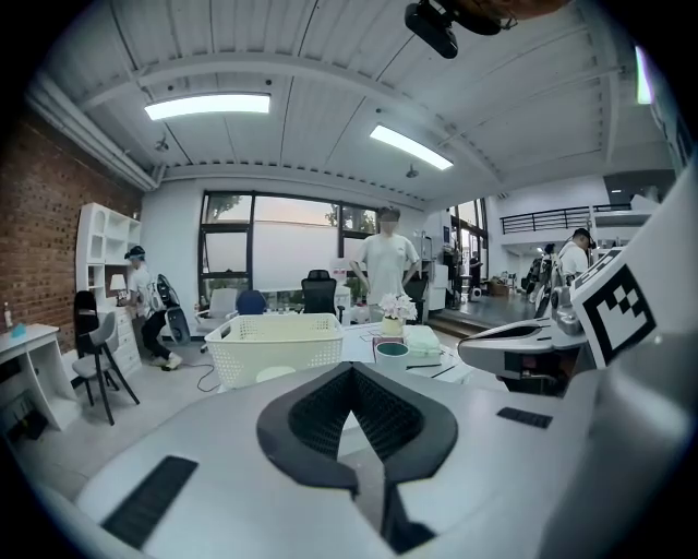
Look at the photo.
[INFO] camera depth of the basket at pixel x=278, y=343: 347 millimeters
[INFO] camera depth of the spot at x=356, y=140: 1814 millimeters
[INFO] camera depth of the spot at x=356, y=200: 3220 millimeters
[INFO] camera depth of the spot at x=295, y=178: 2470 millimeters
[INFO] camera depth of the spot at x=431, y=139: 1636 millimeters
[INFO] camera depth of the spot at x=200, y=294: 2260 millimeters
